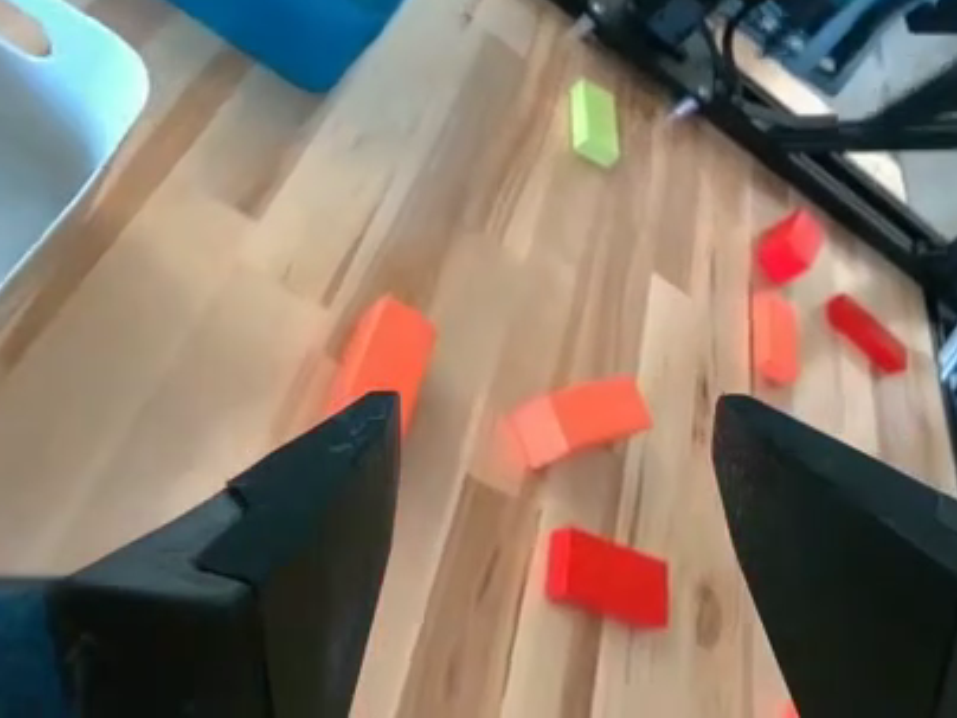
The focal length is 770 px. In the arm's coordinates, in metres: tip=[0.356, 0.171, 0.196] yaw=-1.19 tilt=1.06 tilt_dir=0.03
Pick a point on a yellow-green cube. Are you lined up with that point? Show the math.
Yellow-green cube: pixel (595, 117)
Spot straight below the gripper: (210, 663)
Offset right in the image ≈ 0.181 m
Offset up in the image ≈ 0.358 m
Image right, in the arm's axes = (cos(yaw), sin(yaw)) = (cos(-1.19), sin(-1.19)) = (0.372, -0.928)
Image up, in the arm's axes = (-sin(yaw), cos(yaw)) = (0.928, 0.372)
Move = offset right × image right + offset up × image up = 0.181 × (0.372, -0.928) + 0.358 × (0.928, 0.372) = (0.400, -0.035) m
New position = tip + move = (0.356, 0.171) + (0.400, -0.035) = (0.756, 0.136) m
Length of the move = √(0.400² + (-0.035)²) = 0.402 m
Lined up (within 0.02 m)? 0.402 ≥ 0.02, so no
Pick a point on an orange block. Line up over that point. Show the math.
Orange block: pixel (389, 349)
Spot straight below the gripper: (210, 663)
Offset right in the image ≈ 0.042 m
Offset up in the image ≈ 0.121 m
Image right, in the arm's axes = (cos(yaw), sin(yaw)) = (cos(-1.19), sin(-1.19)) = (0.372, -0.928)
Image up, in the arm's axes = (-sin(yaw), cos(yaw)) = (0.928, 0.372)
Move = offset right × image right + offset up × image up = 0.042 × (0.372, -0.928) + 0.121 × (0.928, 0.372) = (0.128, 0.006) m
New position = tip + move = (0.356, 0.171) + (0.128, 0.006) = (0.484, 0.177) m
Length of the move = √(0.128² + 0.006²) = 0.128 m
Lined up to begin with (within 0.02 m)? 0.128 ≥ 0.02, so no
